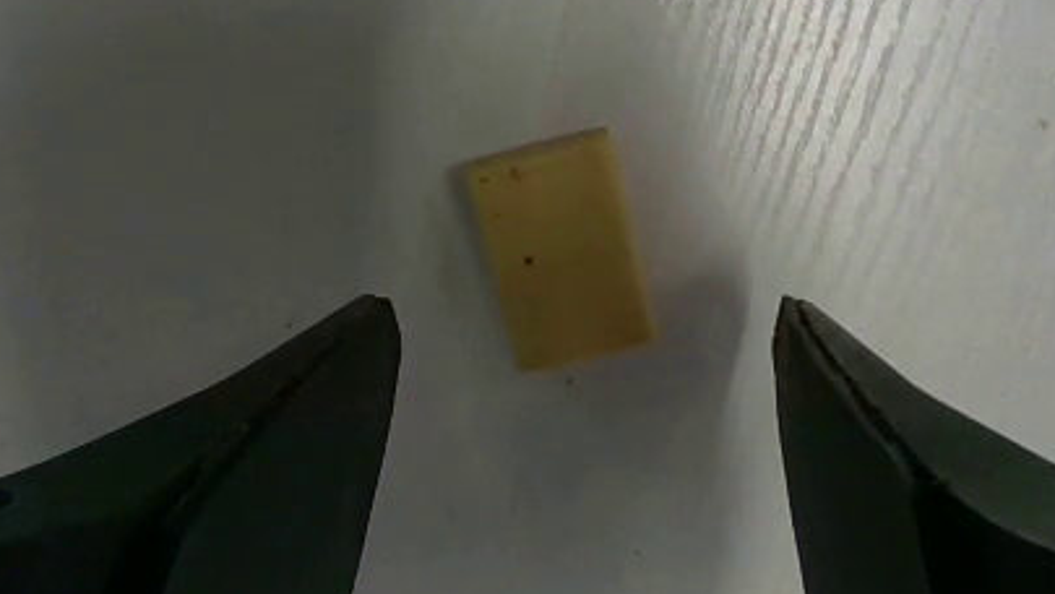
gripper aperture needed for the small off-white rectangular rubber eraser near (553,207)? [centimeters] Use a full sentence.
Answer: The small off-white rectangular rubber eraser near (553,207) is roughly 2.1 cm across.
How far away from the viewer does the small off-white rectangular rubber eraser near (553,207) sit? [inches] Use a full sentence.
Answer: The small off-white rectangular rubber eraser near (553,207) sits 5.8 in from the camera.
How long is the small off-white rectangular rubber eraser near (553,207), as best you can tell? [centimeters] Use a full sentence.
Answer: The length of the small off-white rectangular rubber eraser near (553,207) is about 3.3 cm.
